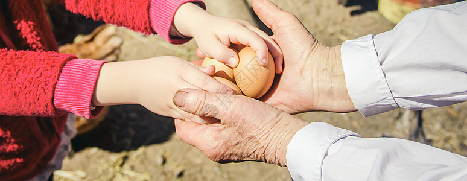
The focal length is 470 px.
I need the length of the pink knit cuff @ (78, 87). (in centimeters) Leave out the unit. 6.3
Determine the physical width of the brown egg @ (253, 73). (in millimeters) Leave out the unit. 52
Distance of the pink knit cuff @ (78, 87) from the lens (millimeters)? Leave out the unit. 533
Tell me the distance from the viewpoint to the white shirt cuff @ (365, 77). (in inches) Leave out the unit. 23.5
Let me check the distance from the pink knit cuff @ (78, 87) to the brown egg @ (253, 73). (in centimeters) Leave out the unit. 21.1
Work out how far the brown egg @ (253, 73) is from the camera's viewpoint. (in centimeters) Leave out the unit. 59.6
